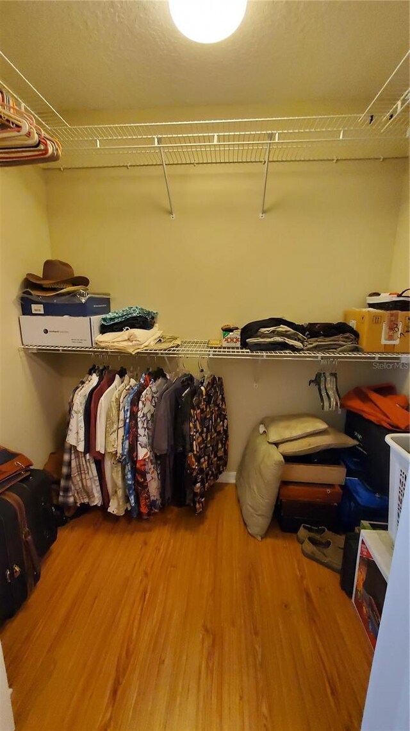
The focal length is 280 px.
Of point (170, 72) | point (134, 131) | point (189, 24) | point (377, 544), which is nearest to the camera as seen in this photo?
point (189, 24)

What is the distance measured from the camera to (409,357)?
1.53m

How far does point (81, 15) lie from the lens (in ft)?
3.76

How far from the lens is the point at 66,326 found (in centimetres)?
163

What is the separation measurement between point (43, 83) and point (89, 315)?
1.24 metres

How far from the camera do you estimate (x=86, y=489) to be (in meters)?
1.71

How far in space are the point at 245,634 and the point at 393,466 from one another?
3.21ft

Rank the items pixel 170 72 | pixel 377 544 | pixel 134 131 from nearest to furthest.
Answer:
pixel 377 544 < pixel 170 72 < pixel 134 131

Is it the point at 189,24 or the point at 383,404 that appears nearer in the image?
the point at 189,24

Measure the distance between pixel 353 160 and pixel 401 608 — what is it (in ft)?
6.91

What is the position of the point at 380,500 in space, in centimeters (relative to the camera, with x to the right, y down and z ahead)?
(98, 75, 155)

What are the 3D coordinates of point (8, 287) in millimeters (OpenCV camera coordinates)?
(-1103, -435, 1562)

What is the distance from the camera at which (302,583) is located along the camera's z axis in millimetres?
1428

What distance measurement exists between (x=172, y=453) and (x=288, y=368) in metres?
0.98

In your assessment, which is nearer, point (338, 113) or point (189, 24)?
point (189, 24)

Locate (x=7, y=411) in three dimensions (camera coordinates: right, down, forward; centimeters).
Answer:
(-113, 26, 158)

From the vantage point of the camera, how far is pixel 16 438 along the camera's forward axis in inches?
65.5

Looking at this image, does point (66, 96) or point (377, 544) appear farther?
point (66, 96)

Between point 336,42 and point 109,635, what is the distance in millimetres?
2801

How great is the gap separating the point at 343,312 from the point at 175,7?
1593 mm

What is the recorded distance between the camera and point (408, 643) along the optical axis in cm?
68

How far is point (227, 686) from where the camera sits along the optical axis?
41.5 inches

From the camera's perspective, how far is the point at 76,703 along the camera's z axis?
1.01m
